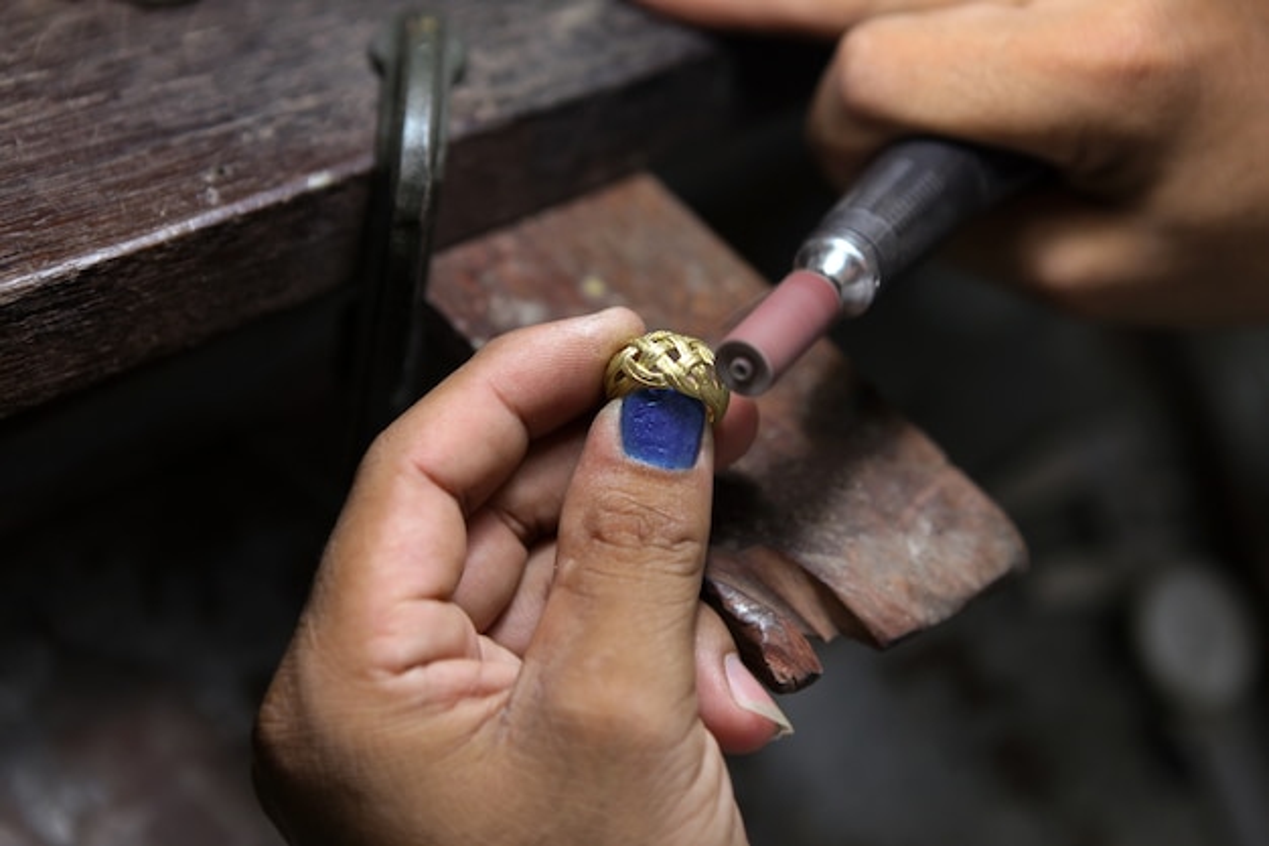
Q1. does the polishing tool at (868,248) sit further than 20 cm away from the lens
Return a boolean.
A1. True

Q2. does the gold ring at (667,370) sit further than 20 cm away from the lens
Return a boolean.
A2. True

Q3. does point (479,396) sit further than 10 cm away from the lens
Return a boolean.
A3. True

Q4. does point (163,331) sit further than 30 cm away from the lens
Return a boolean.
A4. True

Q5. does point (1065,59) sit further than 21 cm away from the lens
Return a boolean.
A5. True

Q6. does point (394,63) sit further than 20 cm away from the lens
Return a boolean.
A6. True

